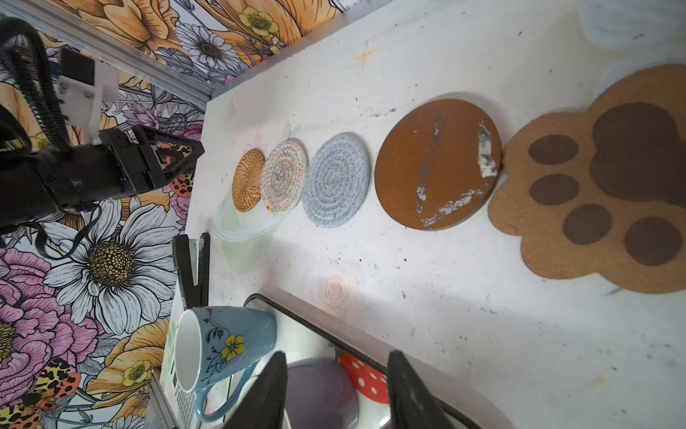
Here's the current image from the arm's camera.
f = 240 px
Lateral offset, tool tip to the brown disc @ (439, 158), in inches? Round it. 4 inches right, roughly.
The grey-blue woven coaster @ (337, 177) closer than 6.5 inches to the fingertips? No.
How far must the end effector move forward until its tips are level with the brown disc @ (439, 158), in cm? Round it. 15 centimetres.
